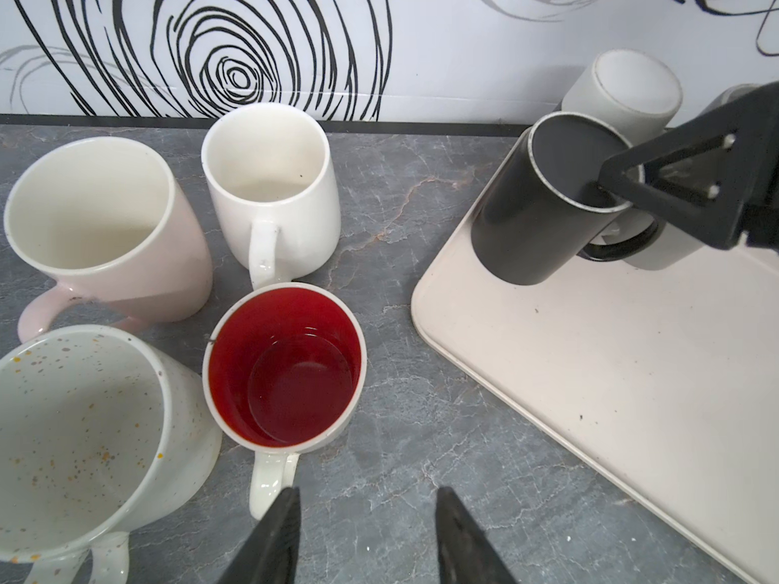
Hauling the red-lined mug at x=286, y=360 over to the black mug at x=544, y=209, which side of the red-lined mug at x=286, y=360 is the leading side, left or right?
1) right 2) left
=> 1)
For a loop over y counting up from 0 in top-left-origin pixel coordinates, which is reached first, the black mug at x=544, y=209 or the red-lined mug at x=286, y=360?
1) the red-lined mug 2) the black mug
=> 2)
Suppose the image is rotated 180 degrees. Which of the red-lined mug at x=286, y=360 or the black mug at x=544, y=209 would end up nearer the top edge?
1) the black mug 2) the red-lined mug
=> 2)
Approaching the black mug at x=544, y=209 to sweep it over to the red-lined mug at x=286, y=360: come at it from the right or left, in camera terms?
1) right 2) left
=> 1)
